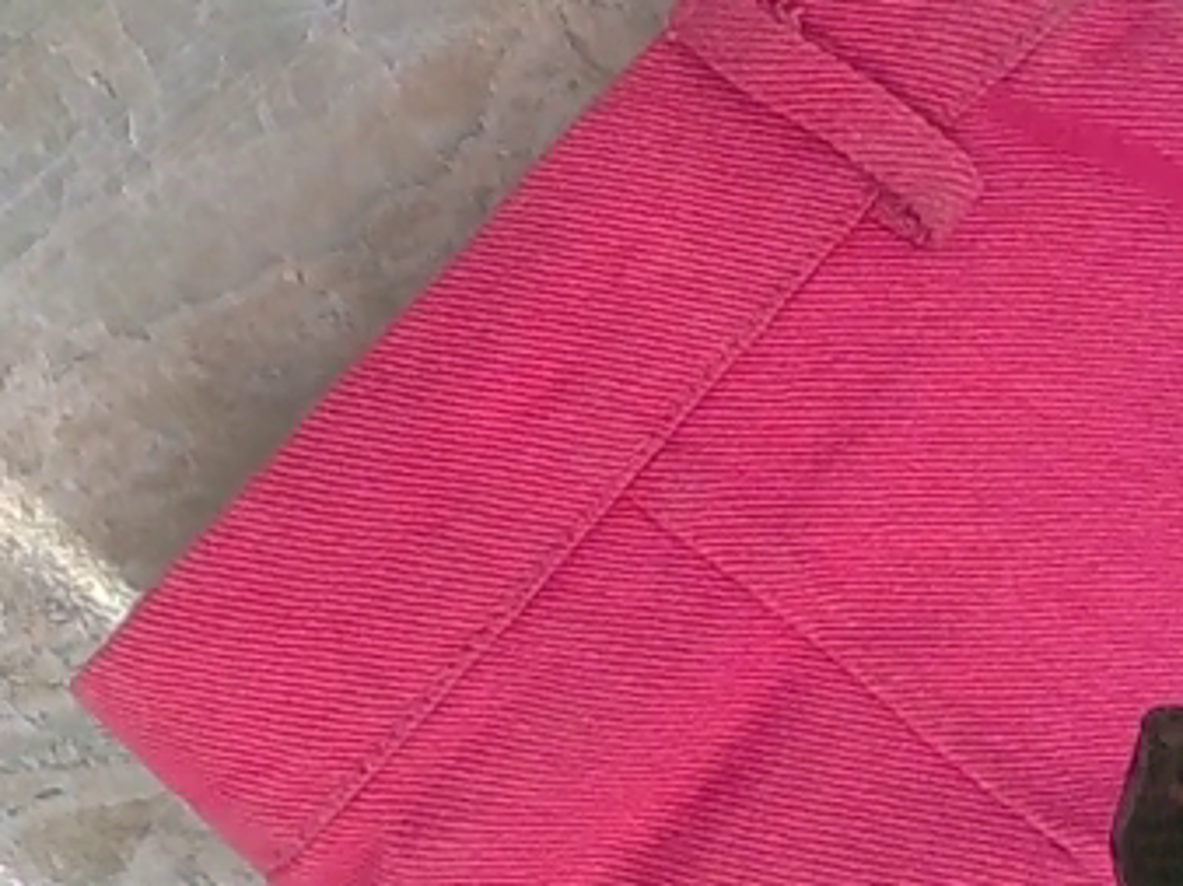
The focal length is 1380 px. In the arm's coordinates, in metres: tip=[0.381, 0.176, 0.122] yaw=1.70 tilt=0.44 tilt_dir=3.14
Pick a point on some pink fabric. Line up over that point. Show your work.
Pink fabric: pixel (1034, 334)
Going straight down, the gripper lands at: (446, 538)
Error right in the image ≈ 0.086 m
Error up in the image ≈ 0.026 m
Image right, in the arm's axes = (cos(yaw), sin(yaw)) = (cos(1.70), sin(1.70)) = (-0.129, 0.992)
Image up, in the arm's axes = (-sin(yaw), cos(yaw)) = (-0.992, -0.129)
Move = error right × image right + error up × image up = 0.086 × (-0.129, 0.992) + 0.026 × (-0.992, -0.129) = (-0.037, 0.082) m
Target = tip + move = (0.381, 0.176) + (-0.037, 0.082) = (0.344, 0.258) m
Length of the move = √((-0.037)² + 0.082²) = 0.090 m
Lined up already (within 0.02 m)? 0.090 ≥ 0.02, so no
